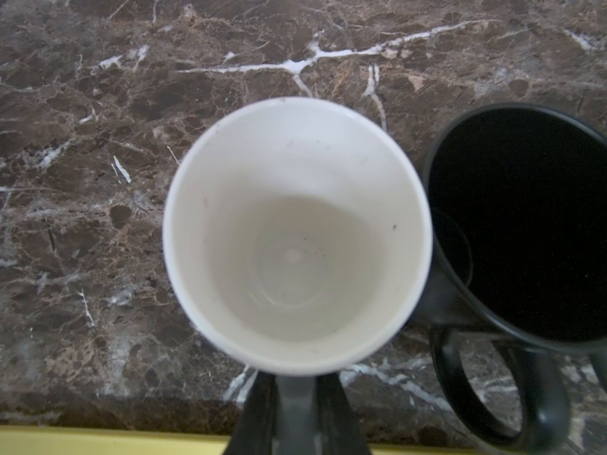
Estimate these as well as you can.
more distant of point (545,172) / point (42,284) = point (42,284)
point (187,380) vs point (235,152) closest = point (235,152)
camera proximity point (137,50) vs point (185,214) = point (185,214)
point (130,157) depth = 195mm
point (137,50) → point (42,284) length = 193mm
